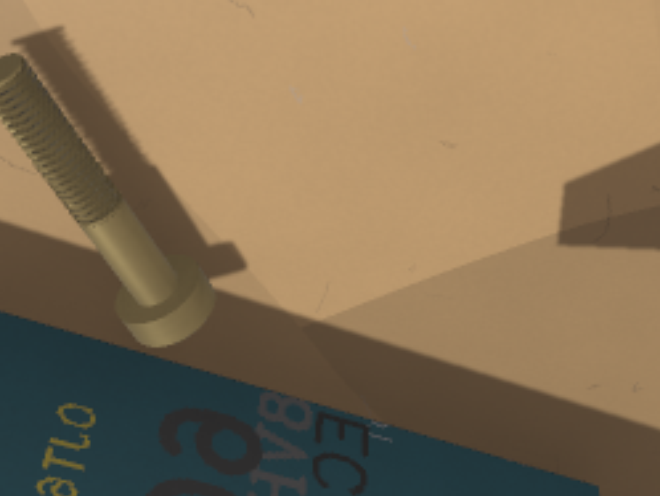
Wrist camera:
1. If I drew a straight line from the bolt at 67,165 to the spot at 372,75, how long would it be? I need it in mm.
35 millimeters
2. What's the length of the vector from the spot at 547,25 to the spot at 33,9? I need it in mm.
54 millimeters
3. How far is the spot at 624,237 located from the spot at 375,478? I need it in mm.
49 millimeters
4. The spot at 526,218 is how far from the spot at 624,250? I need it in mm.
14 millimeters
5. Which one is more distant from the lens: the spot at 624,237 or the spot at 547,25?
the spot at 624,237
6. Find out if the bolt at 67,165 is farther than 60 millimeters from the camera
yes
